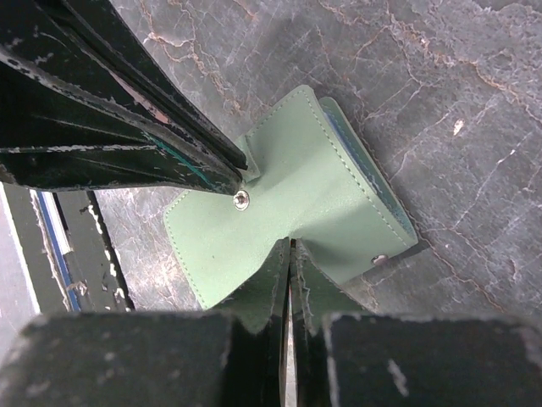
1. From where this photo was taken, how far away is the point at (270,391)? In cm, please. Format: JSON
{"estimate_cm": 6}
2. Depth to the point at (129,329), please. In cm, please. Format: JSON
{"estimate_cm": 3}
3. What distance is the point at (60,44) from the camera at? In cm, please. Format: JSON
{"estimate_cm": 10}
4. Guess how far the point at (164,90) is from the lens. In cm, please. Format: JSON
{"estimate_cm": 12}
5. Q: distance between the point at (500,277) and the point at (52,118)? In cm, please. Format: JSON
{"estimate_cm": 16}
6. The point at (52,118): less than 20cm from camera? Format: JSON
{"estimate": true}
